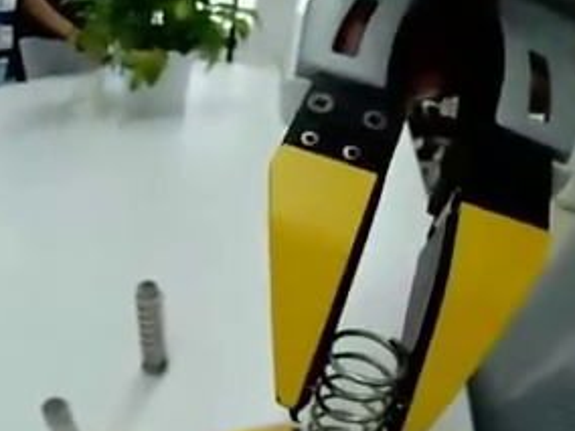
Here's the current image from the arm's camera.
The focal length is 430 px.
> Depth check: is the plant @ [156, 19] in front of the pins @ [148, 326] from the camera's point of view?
no
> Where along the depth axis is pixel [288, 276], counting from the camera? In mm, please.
74mm from the camera.
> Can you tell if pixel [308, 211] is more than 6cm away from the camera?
yes
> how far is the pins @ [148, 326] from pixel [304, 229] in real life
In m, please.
They're about 0.168m apart.
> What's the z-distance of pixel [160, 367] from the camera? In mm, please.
About 233mm.
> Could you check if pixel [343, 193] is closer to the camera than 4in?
yes
